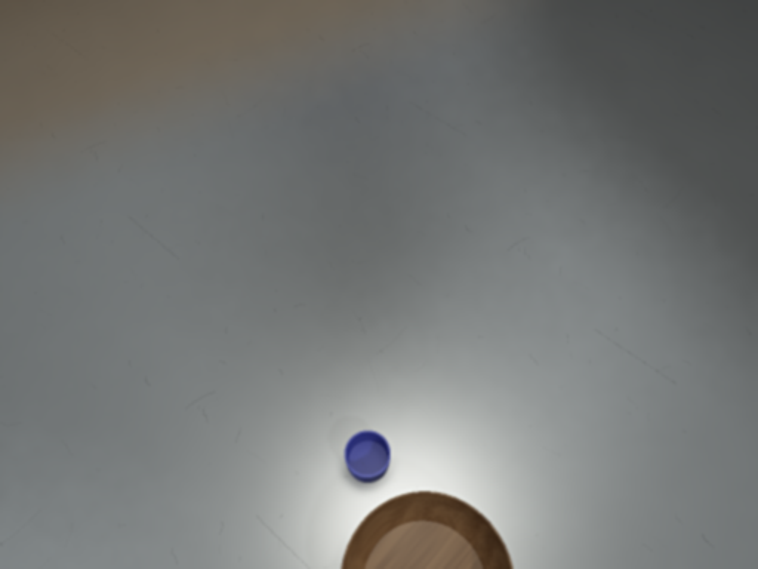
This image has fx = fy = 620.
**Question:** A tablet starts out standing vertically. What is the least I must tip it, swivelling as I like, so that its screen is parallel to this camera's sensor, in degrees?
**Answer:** 59

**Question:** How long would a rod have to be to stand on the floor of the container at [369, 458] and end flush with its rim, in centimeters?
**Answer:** 1.9

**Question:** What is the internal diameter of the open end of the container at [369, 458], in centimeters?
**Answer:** 3.1

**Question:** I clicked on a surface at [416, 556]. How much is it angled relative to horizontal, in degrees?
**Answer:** 0

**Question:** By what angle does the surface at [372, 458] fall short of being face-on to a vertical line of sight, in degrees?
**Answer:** 0

